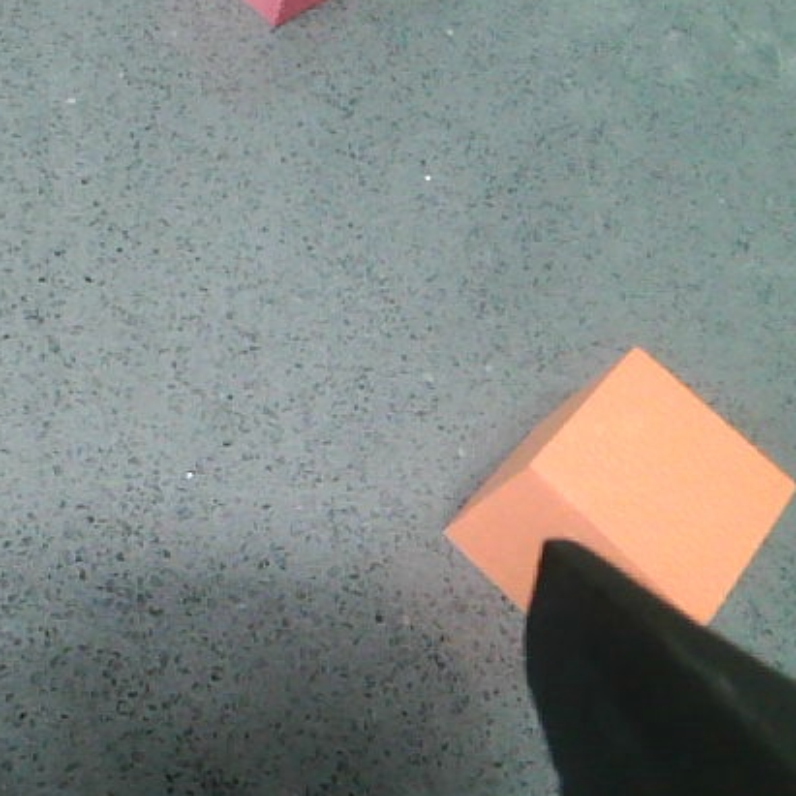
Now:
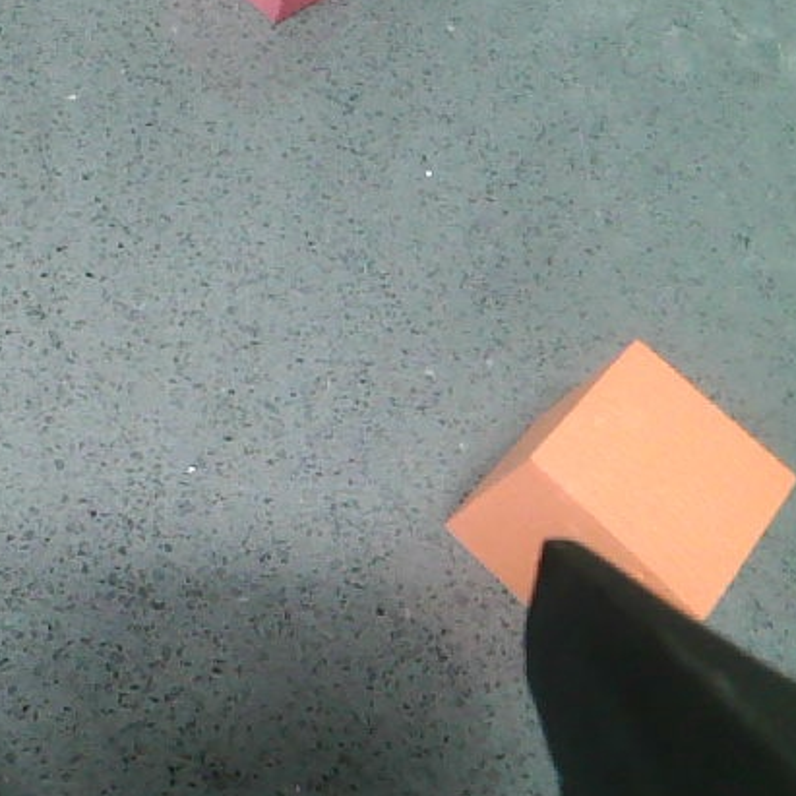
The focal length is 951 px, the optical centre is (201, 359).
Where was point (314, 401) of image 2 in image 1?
[313, 407]
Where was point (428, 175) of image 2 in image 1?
[428, 179]
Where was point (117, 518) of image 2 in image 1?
[115, 523]
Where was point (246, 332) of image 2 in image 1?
[245, 337]
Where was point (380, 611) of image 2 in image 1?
[379, 618]
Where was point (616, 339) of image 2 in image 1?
[616, 345]
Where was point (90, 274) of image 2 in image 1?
[88, 278]
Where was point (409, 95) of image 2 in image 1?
[408, 100]
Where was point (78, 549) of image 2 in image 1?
[75, 555]
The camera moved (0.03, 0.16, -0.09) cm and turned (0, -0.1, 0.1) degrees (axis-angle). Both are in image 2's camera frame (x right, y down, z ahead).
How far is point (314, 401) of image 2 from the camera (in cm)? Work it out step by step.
Match in image 1: (313, 407)
Lens distortion: small
Without the rotation = (313, 407) rotated by (0, 0.1, -0.1) degrees = (315, 407)
Parallax in y = 407 − 401 = 6 px, too small to triangulate
Estimated depth ≈ 32.9 cm
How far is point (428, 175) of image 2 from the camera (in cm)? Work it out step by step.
Match in image 1: (428, 179)
Lens distortion: small
Without the rotation = (428, 179) rotated by (0, 0.1, -0.1) degrees = (429, 179)
Parallax in y = 179 − 175 = 4 px, too small to triangulate
Estimated depth ≈ 38.9 cm
